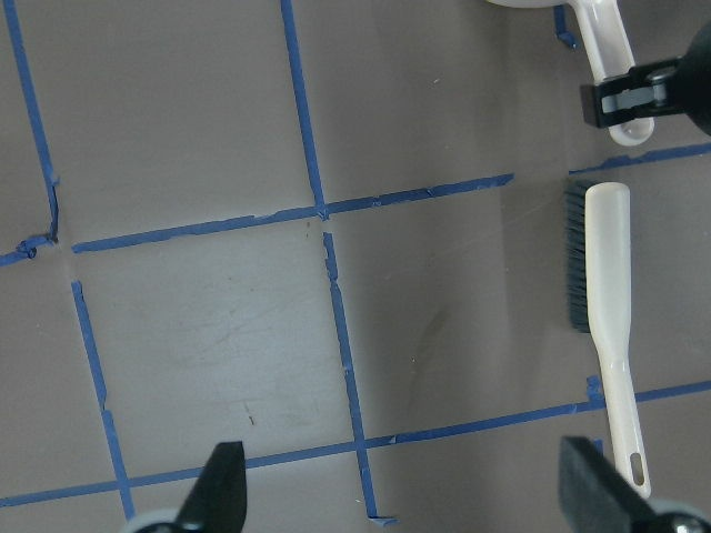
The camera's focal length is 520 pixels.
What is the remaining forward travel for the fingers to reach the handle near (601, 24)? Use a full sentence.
Depth-wise, along the approach, the handle near (601, 24) lies in front of the fingers by 294 mm.
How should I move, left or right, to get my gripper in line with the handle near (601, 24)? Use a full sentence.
To grasp the handle near (601, 24), the jaws have to slide right.
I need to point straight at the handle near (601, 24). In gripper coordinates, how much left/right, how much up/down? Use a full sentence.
To line the gripper up with the handle near (601, 24) in its own frame, it should move 186 mm right and 228 mm up.
